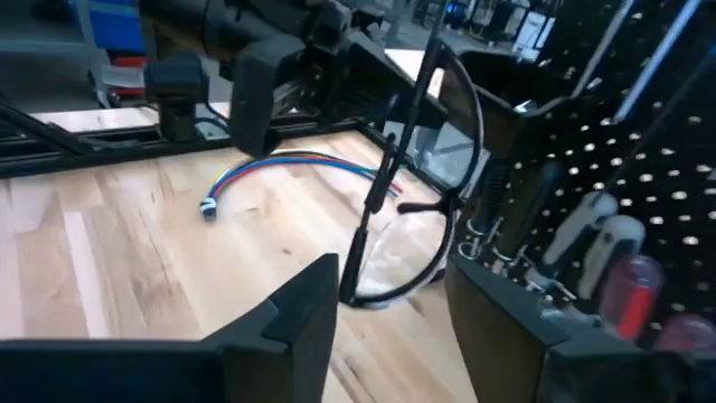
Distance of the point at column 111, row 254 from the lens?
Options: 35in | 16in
16in
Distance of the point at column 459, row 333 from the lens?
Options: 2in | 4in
4in
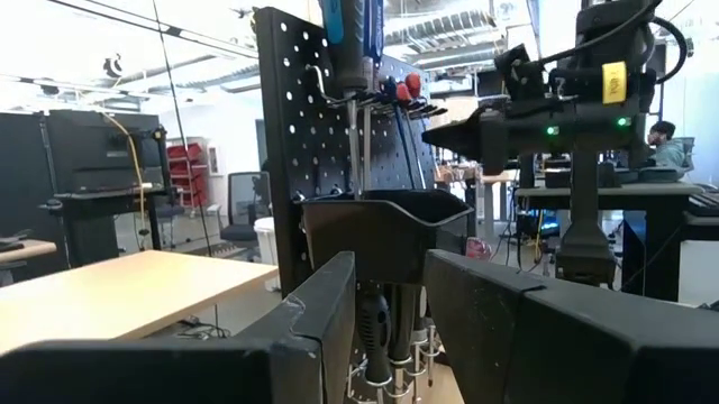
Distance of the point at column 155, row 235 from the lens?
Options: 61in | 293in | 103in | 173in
103in
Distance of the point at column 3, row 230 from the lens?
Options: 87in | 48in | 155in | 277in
87in
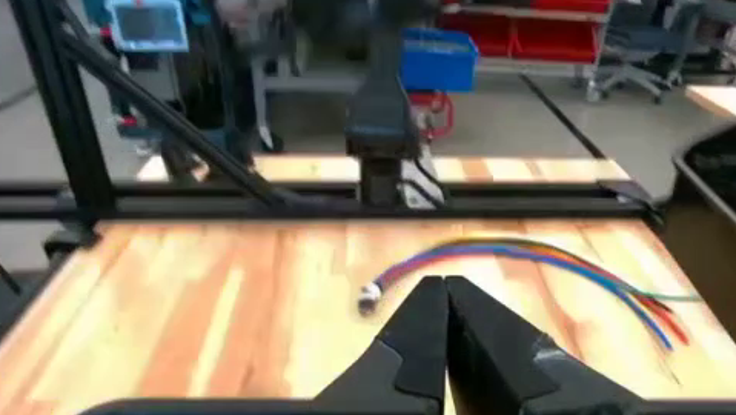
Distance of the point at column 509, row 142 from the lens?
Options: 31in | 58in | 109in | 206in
109in
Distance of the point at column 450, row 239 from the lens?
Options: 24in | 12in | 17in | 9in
24in
